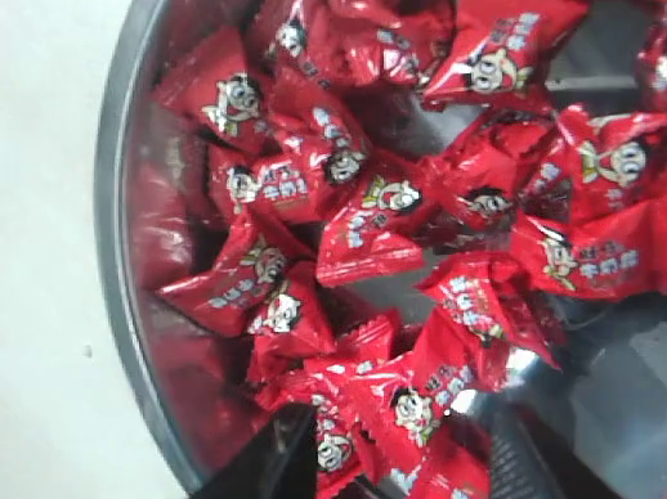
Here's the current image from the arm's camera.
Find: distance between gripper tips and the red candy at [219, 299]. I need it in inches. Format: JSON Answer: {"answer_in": 3.1}
